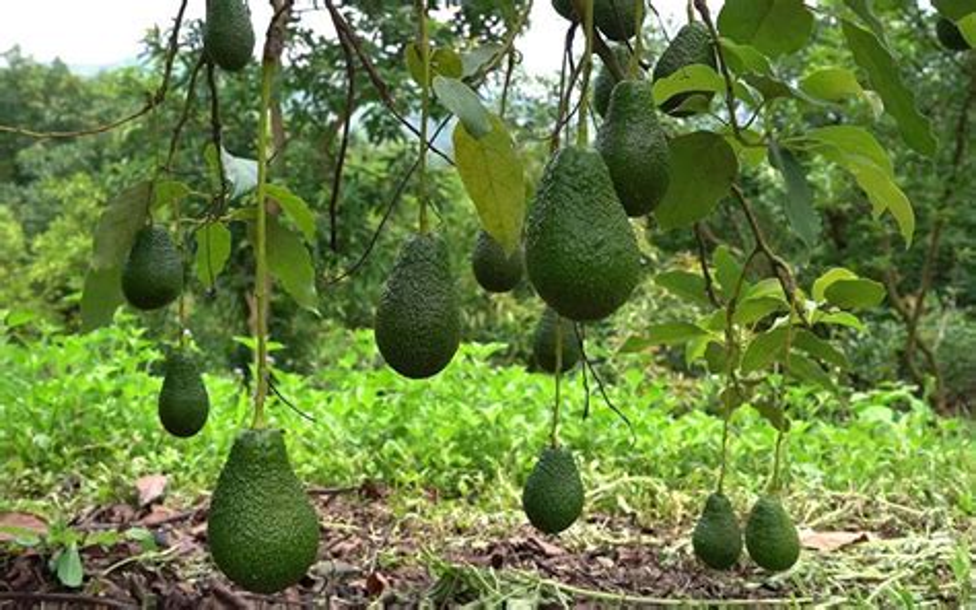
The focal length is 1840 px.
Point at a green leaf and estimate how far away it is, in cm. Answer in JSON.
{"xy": [493, 180], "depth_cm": 137.4}
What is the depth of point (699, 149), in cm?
153.2
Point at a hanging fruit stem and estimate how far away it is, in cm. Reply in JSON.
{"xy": [260, 250], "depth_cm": 126.4}
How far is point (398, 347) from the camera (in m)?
1.31
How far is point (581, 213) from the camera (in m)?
1.18
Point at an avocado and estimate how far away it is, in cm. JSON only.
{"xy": [579, 238], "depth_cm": 117.3}
